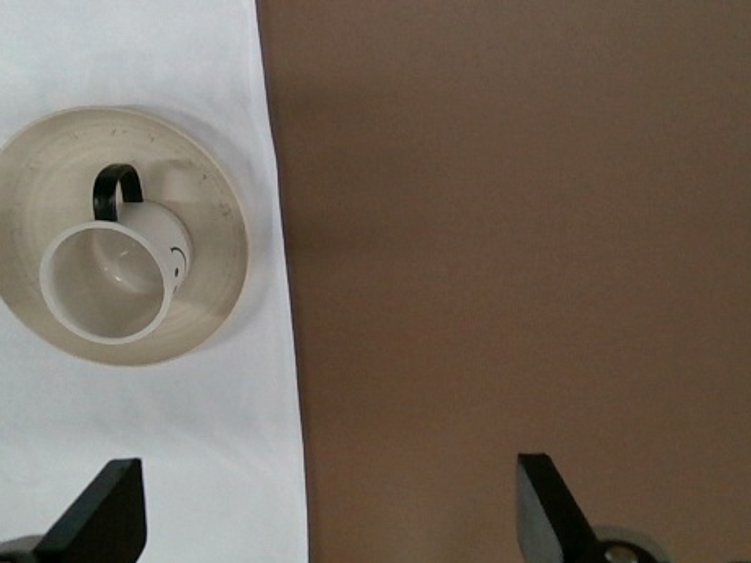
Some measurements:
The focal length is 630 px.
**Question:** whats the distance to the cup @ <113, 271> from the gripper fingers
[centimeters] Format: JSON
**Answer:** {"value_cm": 44.4}

